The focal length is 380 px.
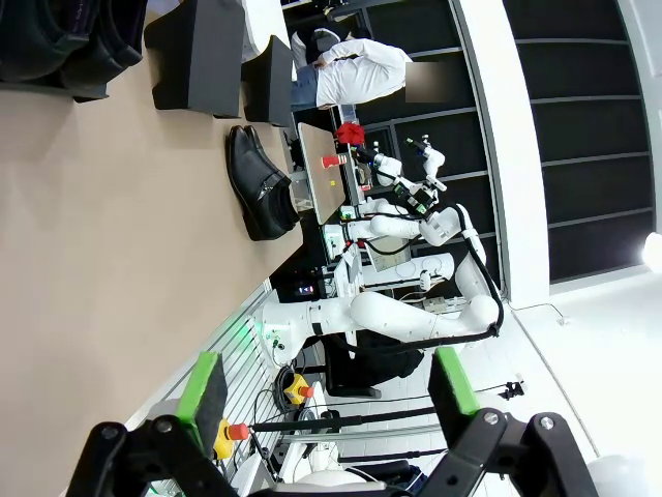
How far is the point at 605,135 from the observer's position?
3248 mm

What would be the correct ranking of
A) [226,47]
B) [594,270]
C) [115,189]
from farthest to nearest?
1. [594,270]
2. [226,47]
3. [115,189]

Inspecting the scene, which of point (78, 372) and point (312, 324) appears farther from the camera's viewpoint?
point (312, 324)

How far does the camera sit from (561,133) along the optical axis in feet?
11.125

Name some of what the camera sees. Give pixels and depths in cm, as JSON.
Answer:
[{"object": "shoes", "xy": [258, 184], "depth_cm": 80.1}]

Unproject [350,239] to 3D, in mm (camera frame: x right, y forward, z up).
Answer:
(124, 2304, 89)

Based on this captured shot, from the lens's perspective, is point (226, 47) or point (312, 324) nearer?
point (226, 47)

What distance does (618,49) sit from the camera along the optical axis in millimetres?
2865

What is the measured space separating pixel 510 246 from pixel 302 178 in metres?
2.784

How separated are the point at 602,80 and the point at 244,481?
15.302 feet

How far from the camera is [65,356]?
12.34 inches

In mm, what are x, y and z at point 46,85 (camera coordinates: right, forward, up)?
(-276, 263, 164)

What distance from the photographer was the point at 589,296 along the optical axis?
11.498ft

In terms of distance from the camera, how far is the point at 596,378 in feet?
7.866

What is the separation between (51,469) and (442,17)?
455.0 centimetres

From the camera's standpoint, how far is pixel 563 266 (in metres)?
3.788

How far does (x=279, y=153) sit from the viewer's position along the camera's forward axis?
116.8cm

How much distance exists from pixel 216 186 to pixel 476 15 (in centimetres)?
391.1
